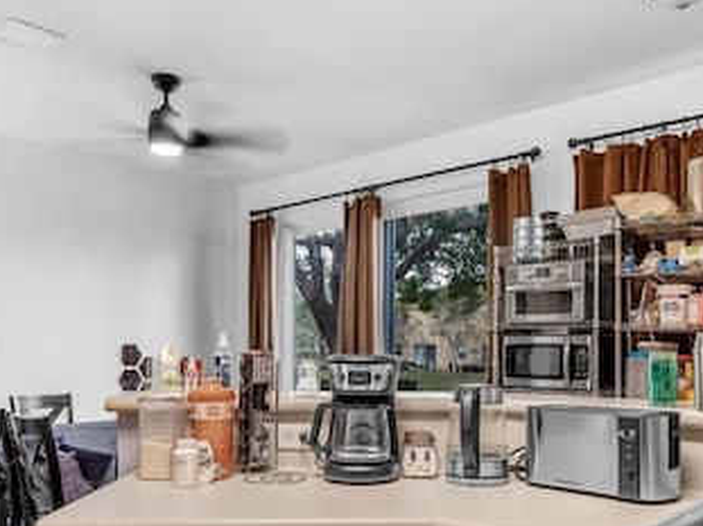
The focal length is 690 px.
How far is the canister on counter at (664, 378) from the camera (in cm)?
197.3
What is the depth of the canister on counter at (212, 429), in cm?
182.0
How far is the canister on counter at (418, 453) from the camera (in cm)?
186.7
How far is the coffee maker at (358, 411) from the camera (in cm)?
181.4
